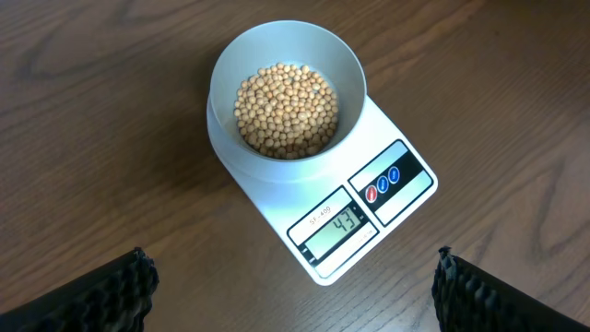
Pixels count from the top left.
Taken left-right from the claw, the display near <345, 222> is located 4.4 cm to the right.
Seen from the camera, the display near <345, 222> lies at a depth of 27.1 cm.
The distance separating the scale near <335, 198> from the fingertips is 18.2 cm.
